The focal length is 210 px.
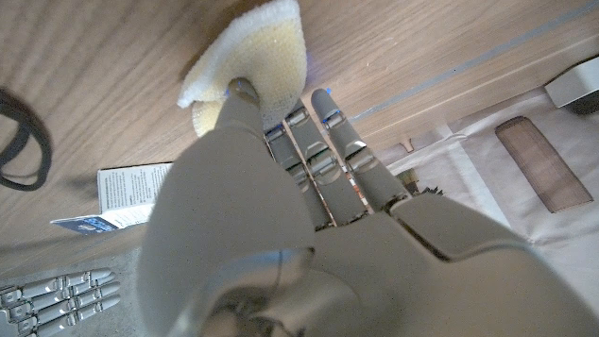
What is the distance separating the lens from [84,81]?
0.105 metres

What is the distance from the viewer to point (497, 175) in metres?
0.402

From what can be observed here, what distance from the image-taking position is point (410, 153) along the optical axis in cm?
47.0

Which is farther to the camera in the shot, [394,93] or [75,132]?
[394,93]

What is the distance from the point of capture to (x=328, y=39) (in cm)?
13.2

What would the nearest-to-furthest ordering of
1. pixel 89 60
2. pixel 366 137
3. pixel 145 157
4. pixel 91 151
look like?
pixel 89 60
pixel 91 151
pixel 145 157
pixel 366 137

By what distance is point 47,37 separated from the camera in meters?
0.083

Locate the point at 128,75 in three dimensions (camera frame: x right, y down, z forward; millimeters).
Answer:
(-91, -45, 110)

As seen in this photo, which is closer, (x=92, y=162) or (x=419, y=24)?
(x=419, y=24)

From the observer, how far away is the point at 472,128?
42.8 centimetres

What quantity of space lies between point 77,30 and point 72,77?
1.14 inches

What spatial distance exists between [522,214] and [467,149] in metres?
0.134

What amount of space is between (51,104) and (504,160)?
23.15 inches

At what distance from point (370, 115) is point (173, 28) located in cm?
23.2

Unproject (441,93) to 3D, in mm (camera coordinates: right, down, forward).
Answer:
(186, -90, 284)

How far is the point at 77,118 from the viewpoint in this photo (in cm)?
12.5

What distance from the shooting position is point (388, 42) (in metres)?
0.154

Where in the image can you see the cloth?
(249, 58)
